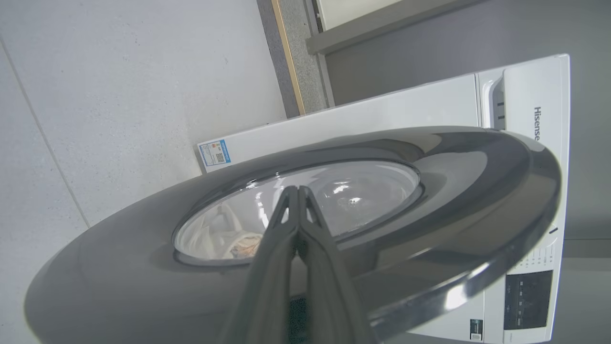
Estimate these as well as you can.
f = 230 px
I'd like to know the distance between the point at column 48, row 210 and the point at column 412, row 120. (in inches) About 28 inches, straight-line.
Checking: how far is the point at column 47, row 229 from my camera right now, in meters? I'd estimate 0.43 meters.
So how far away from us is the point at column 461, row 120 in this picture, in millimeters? Its depth is about 418 millimeters.
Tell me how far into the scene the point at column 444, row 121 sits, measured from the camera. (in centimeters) Somewhere near 42 centimeters.
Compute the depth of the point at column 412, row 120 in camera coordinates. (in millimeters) Close to 436 millimeters.
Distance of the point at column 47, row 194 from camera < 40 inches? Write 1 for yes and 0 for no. 1
